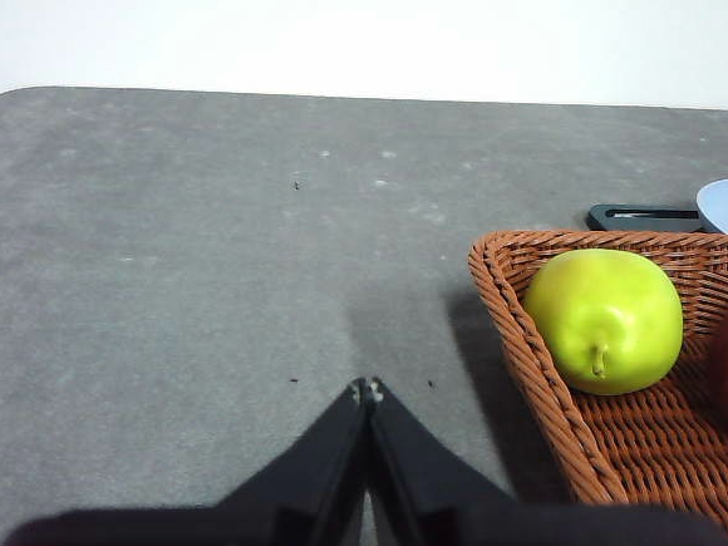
**Question:** Please determine how far apart the surface at (239,324) and the surface at (350,535) are. Round it. Say it as you would aloud.
**Answer:** ten inches

**Question:** Compute the depth of the surface at (659,452) in camera coordinates. Round it. Say it as you would aloud.
**Answer:** ten inches

**Question:** Is the surface at (80,32) at a shallower depth than the surface at (239,324)?
**Answer:** nope

**Question:** How far is the surface at (80,32) away from the surface at (409,134)? Round it. Say it as you would aloud.
**Answer:** sixteen inches

**Question:** If I'm looking through this camera, how far away is the surface at (350,535)? Round it. Say it as you would aloud.
**Answer:** four inches

**Question:** What's the straight distance from the surface at (132,87) over to the surface at (136,94)? Round it. Say it as you would aloud.
**Answer:** one inch

**Question:** Can you tell how far the surface at (409,134) is from the camera? Round it. Say it as you would aloud.
**Answer:** twenty-five inches

**Question:** depth from camera for the surface at (136,94)
Round it. Say it as you would aloud.
**Answer:** twenty-eight inches

